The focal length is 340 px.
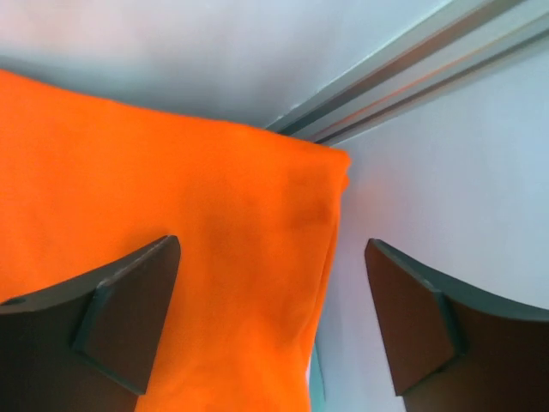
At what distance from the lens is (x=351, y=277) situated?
9.91 inches

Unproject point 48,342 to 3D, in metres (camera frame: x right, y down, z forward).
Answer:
(-0.046, 0.028, 0.067)

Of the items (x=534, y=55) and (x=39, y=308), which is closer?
(x=39, y=308)

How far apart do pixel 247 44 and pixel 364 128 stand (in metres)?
0.11

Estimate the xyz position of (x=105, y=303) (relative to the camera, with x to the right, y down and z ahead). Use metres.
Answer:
(-0.045, 0.026, 0.088)

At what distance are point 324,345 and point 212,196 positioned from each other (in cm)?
16.8

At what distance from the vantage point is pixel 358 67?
0.681 feet

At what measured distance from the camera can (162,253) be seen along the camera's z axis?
0.13 meters

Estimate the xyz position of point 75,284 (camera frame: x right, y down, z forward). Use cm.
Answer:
(-5.4, 2.1, 9.0)

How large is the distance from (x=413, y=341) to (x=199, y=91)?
200 mm

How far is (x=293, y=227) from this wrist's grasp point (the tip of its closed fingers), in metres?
0.05

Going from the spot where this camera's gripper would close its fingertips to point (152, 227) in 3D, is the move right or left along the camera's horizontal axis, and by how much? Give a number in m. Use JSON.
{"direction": "left", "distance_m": 0.058}

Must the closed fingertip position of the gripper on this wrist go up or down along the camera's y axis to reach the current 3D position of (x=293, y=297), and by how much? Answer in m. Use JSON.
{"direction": "down", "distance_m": 0.033}

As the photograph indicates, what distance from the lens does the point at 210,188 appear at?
0.581 feet

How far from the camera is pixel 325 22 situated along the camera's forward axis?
0.17m

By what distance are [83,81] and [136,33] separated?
0.215 feet

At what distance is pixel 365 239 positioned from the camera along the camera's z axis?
24.2cm

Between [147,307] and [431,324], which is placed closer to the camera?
[431,324]

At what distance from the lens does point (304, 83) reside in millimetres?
228

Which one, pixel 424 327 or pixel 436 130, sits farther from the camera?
pixel 436 130

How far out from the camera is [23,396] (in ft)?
0.21

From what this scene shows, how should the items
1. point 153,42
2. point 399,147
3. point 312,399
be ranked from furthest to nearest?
point 312,399
point 399,147
point 153,42

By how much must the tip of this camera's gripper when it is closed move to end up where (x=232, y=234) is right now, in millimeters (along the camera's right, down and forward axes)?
(-20, -2, 30)

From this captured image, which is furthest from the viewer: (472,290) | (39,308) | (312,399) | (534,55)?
(312,399)

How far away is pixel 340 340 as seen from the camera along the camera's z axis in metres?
0.26

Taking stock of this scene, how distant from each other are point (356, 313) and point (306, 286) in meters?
0.08

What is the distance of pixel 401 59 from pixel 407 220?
95 mm
